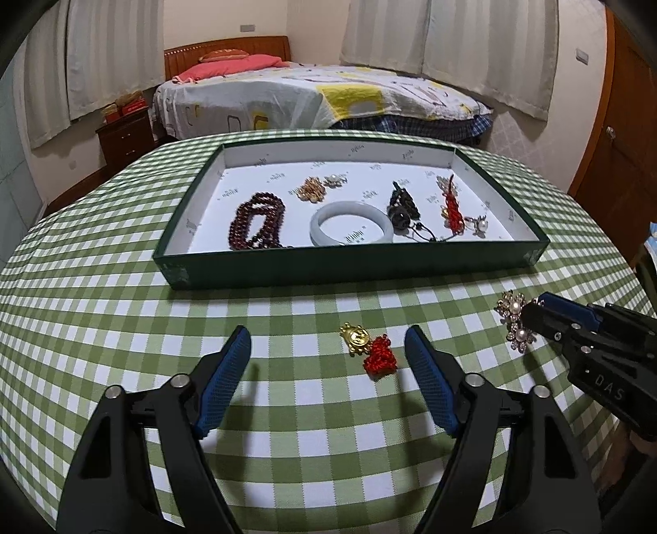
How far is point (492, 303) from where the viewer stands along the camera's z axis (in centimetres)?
16.7

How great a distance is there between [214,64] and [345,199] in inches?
83.26

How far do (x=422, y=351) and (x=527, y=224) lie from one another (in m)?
0.216

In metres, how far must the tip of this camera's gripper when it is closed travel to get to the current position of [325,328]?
0.022

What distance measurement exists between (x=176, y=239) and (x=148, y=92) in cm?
235.3

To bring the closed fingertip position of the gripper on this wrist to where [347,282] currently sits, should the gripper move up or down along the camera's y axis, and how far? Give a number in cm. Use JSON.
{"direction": "up", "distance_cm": 2.3}

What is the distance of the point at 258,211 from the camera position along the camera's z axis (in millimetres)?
226

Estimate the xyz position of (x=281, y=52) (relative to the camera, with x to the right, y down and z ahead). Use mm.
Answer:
(-512, -2310, 1991)

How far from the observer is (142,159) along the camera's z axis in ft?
1.303

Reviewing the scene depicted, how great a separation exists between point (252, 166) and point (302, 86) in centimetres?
34.4

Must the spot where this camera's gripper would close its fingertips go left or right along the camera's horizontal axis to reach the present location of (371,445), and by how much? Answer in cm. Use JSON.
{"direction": "right", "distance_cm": 2.2}

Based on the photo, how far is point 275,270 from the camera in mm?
159

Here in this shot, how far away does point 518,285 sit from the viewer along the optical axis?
18.0 cm

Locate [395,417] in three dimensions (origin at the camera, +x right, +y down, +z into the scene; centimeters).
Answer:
(3.6, 8.1, 11.4)

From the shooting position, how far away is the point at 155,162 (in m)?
0.382

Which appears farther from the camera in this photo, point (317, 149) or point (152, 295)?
point (317, 149)

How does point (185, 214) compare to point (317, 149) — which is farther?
point (317, 149)

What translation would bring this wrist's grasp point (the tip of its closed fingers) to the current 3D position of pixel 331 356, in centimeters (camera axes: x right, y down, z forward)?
(0.2, 1.8, 0.9)

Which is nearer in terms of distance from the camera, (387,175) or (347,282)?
(347,282)

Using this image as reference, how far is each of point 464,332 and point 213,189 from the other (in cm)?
27.8

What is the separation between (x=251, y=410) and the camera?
0.372 feet

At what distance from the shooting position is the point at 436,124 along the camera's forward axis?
83.9 centimetres

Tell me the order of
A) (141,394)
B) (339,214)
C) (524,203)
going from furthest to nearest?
(524,203)
(339,214)
(141,394)

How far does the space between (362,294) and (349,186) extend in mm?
146

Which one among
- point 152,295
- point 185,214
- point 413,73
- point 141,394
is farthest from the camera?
point 413,73

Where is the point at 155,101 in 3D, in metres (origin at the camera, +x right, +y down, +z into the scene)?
(-1.464, -1.382, 1.421)

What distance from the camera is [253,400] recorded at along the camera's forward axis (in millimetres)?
118
